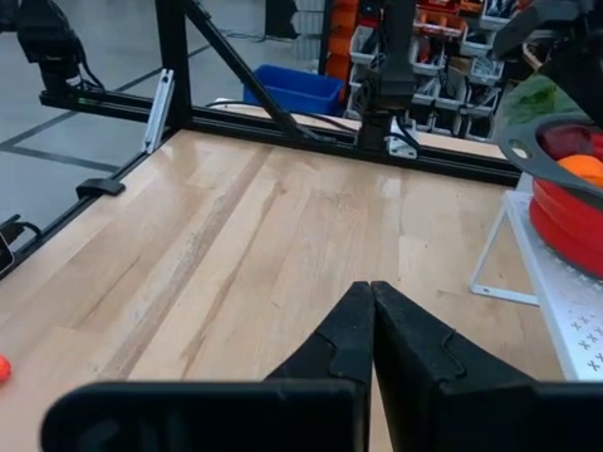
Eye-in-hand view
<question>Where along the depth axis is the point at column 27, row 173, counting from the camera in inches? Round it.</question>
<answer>88 in.</answer>
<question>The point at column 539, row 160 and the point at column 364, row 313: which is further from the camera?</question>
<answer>The point at column 539, row 160.</answer>
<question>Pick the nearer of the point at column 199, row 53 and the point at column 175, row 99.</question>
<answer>The point at column 175, row 99.</answer>
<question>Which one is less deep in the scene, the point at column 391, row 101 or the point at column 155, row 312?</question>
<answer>The point at column 155, row 312.</answer>
